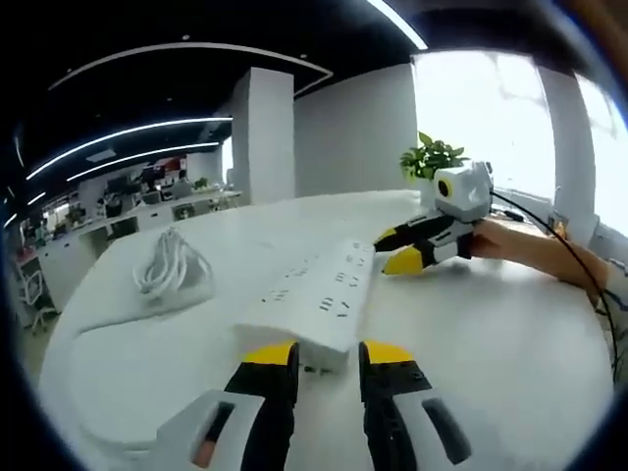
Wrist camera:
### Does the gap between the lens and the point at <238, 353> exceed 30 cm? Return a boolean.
False

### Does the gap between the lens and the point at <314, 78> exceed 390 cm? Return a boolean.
False

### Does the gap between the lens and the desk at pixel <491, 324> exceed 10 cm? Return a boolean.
True

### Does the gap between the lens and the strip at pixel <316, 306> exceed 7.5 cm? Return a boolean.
True

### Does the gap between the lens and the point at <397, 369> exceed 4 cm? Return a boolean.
True

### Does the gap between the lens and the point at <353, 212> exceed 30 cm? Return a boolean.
True

